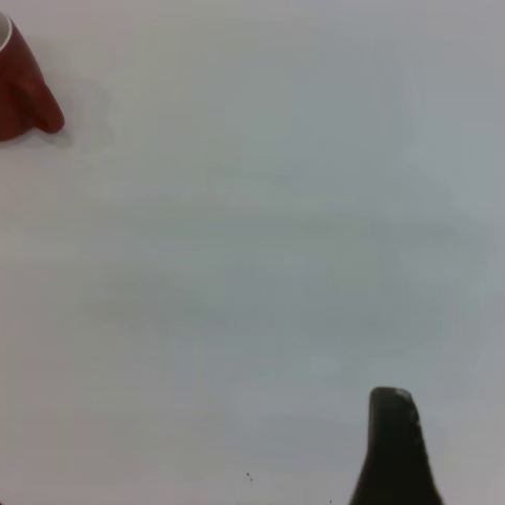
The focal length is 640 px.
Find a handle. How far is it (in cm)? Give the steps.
Location: (43, 109)
Edge pixels: (24, 74), (54, 133)
Span in pixels = sqrt((54 - 24)**2 + (133 - 74)**2) = 66 px
Real span ~ 5.7 cm
Depth = focal length * real span / span in pixels = 640 * 5.7 / 66 = 55.3 cm
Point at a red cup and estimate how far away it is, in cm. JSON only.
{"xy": [3, 95], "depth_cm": 52.7}
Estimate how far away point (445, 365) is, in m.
0.487
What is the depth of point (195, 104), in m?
0.605
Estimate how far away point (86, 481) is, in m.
0.437
